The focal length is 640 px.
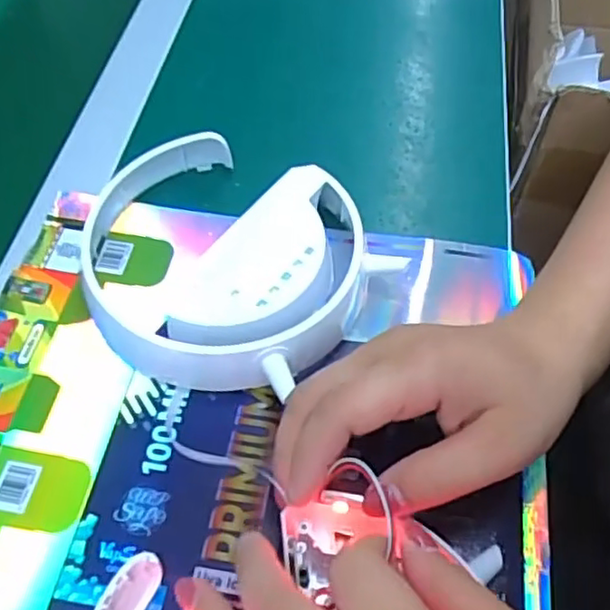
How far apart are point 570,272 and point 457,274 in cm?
8.2

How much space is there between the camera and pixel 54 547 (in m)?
0.278

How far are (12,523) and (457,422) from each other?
200 mm

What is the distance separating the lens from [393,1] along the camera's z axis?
51.2 centimetres

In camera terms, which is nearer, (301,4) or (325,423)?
(325,423)

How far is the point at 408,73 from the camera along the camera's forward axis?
462mm

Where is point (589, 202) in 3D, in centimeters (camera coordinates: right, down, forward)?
(14.5, -5.2, 32.5)

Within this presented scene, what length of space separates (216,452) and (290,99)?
0.314 metres

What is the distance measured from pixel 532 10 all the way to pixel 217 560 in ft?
1.708

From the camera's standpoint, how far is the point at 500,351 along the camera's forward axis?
25.5 centimetres

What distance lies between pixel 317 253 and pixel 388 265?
0.038 metres

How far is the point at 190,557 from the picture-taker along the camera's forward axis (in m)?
0.276

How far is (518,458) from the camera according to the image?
0.794 feet

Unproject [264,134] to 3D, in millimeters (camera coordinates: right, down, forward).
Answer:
(-30, -125, 466)

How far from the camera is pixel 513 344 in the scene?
0.858 feet

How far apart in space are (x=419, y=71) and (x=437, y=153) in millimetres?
85

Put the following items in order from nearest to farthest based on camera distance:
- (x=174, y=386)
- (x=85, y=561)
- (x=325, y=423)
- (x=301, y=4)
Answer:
1. (x=325, y=423)
2. (x=85, y=561)
3. (x=174, y=386)
4. (x=301, y=4)

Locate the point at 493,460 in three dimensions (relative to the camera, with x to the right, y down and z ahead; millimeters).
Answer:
(71, 59, 241)

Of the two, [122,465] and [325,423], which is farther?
[122,465]

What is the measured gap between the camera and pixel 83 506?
0.947 ft

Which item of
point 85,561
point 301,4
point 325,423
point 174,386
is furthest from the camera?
point 301,4

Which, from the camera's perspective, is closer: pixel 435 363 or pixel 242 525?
pixel 435 363

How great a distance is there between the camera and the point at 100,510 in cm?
28.8
